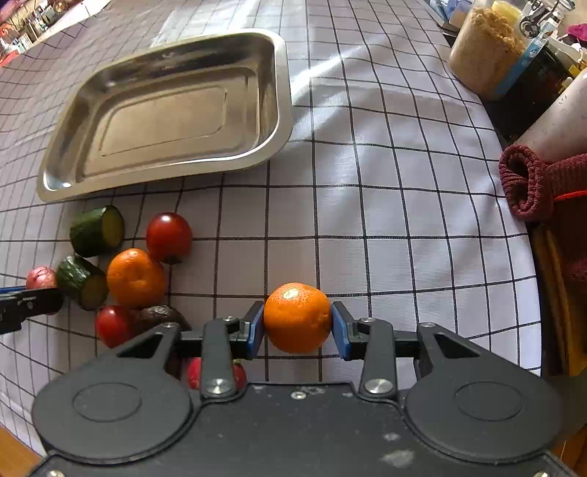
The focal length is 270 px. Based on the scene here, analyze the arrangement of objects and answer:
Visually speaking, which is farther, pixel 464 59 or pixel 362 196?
pixel 464 59

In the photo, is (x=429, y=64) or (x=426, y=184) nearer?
(x=426, y=184)

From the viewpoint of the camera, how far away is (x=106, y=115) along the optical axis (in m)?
0.23

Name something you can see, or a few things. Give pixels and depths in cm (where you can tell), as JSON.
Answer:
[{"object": "radish", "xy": [41, 277]}, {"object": "tray", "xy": [283, 73], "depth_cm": 20.2}, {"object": "rolled maroon towel", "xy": [528, 181], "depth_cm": 18.0}, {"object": "held mandarin", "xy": [297, 317], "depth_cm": 12.2}]

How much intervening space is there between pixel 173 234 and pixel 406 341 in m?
0.15

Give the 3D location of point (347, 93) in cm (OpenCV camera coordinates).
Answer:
(4.6, -14.4, 23.3)

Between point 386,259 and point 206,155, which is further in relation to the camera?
point 206,155

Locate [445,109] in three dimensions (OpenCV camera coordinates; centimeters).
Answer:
(15.7, -14.3, 23.8)

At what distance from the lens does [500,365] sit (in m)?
0.05

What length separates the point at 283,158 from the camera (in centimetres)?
21.3

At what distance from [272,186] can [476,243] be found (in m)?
0.18

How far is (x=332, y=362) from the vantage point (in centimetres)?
17.2

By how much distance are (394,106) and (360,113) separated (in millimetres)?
39

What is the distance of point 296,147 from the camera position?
215 mm

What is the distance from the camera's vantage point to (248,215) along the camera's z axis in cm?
19.9

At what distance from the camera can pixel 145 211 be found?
198mm

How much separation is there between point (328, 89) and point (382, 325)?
22.7cm

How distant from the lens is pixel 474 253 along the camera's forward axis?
0.20 m
